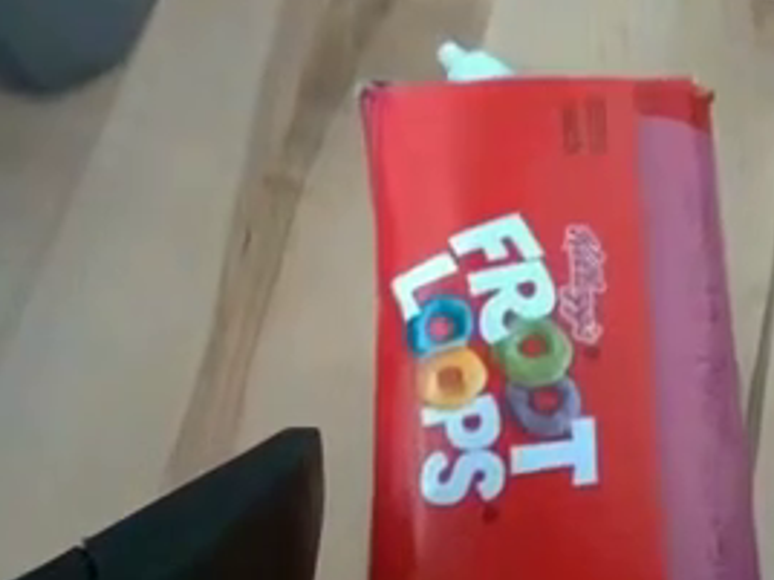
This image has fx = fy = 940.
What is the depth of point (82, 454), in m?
0.208
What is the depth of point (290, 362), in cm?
22.0
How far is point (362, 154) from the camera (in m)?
0.239
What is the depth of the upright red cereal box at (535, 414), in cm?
9.5
